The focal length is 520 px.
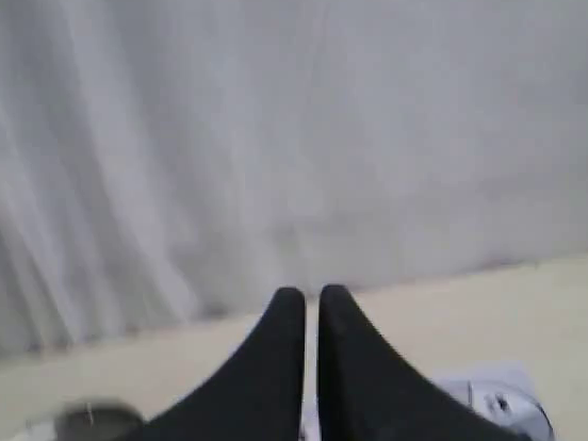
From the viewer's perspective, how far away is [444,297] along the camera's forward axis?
672 millimetres

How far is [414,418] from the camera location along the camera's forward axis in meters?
0.065

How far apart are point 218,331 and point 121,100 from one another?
0.345 m

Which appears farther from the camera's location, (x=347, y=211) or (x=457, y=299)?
(x=347, y=211)

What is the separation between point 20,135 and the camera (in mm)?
735

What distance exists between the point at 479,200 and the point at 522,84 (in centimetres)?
15.6

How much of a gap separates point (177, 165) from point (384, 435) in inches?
27.56

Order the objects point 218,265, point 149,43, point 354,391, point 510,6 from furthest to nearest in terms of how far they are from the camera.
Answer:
point 218,265
point 149,43
point 510,6
point 354,391

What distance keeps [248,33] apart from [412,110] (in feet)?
0.750

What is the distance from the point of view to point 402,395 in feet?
0.236

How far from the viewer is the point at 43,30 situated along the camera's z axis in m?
0.663

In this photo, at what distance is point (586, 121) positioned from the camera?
2.148 ft

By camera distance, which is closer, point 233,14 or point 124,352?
point 233,14

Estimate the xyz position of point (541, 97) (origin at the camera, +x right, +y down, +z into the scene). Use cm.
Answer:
(30.6, -15.2, 64.8)

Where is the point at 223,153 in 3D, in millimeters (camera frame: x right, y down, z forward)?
(-97, -92, 718)

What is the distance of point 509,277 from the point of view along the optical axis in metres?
0.682

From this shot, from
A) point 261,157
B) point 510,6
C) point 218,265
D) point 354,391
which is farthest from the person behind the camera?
point 218,265

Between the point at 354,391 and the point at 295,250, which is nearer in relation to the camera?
the point at 354,391

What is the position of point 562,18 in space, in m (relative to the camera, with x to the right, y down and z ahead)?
(0.313, -0.235, 0.609)

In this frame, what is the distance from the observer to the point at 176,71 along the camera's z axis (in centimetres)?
67.6

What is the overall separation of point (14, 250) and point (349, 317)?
2.739 ft

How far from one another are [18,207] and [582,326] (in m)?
0.749

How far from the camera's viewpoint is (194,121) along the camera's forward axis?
2.308 feet
